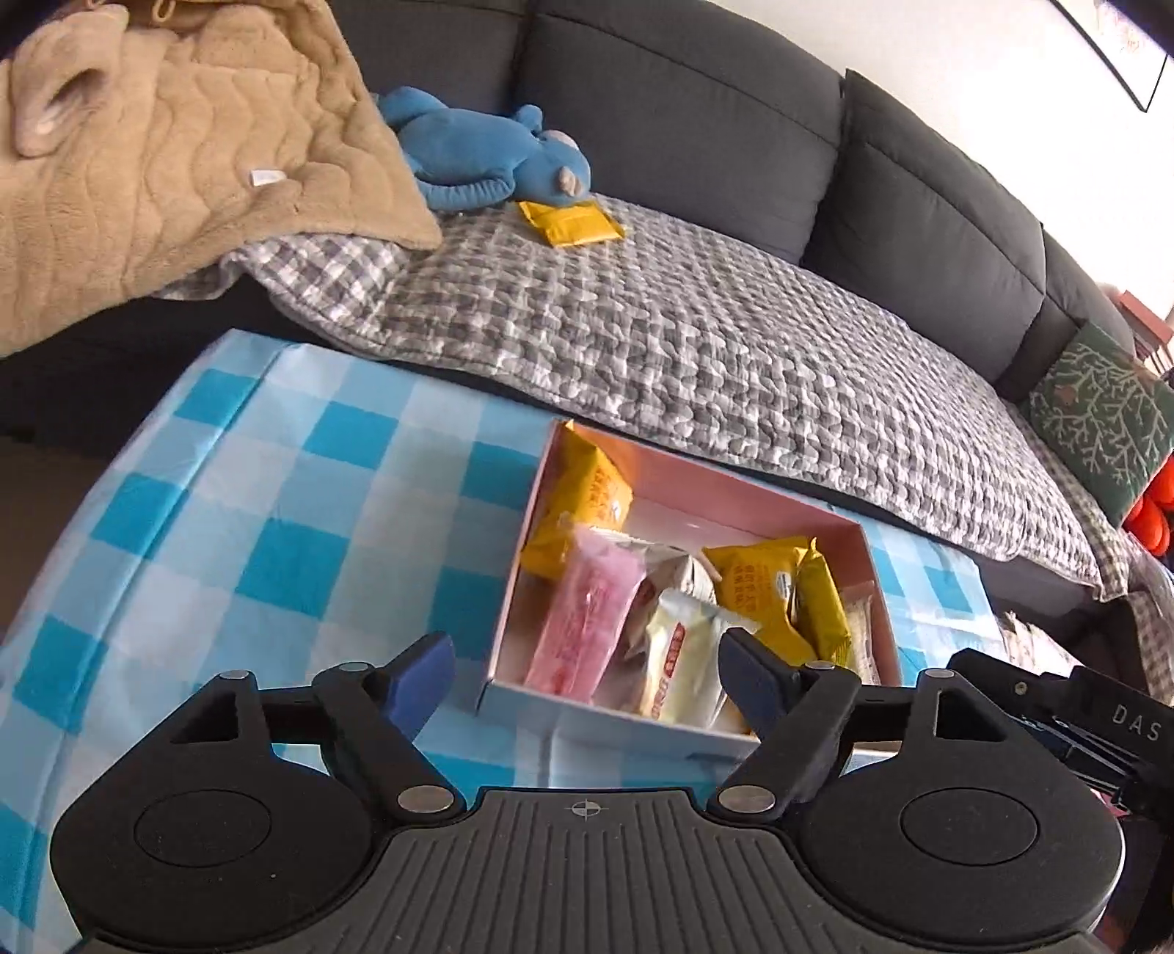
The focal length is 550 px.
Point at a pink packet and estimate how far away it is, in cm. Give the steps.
Location: (601, 581)
Edges: (551, 605), (621, 628)
Size in the image = √((621 − 551)² + (628 − 605)²) = 74 px
Actual size ≈ 3.6 cm
Distance = focal length × actual size / size in the image = 550 × 3.6 / 74 = 26.8 cm
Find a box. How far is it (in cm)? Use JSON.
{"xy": [690, 505], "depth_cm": 39.8}
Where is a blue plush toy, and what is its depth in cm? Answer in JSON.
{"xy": [470, 160], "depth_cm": 55.7}
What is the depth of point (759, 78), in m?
0.684
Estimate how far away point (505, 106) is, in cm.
69.0
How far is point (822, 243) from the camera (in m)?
0.852
